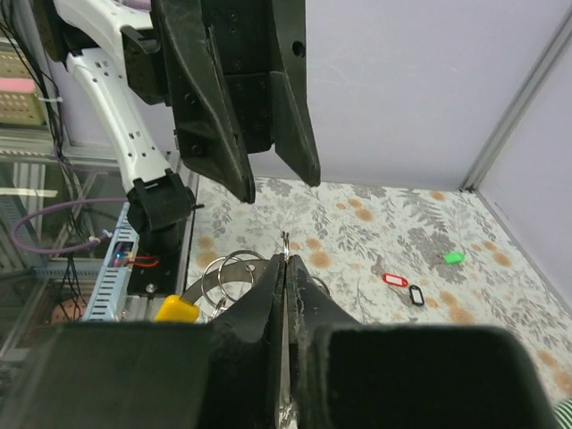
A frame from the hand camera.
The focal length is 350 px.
Query: closer to camera: pixel column 168, row 179 or pixel column 110, row 155?
Result: pixel column 168, row 179
Query: I want to know how far pixel column 12, row 160 is from the camera. [millimetres] A rough figure will do.
Result: 720
Query: What's the straight distance from pixel column 191, row 279 over to pixel column 110, row 155 (millimetres)? A rough figure will do.
Result: 385
Query: Assess if pixel column 105, row 257 is at a larger distance from the camera than pixel column 218, row 37.
Result: Yes
Query: Does the camera see pixel column 191, row 279 at a greater distance than pixel column 514, row 292?
Result: No
Query: What is the distance between pixel column 514, row 292 and pixel column 168, row 179, measured point to point (millimetres)? A rough figure will do.
Result: 661
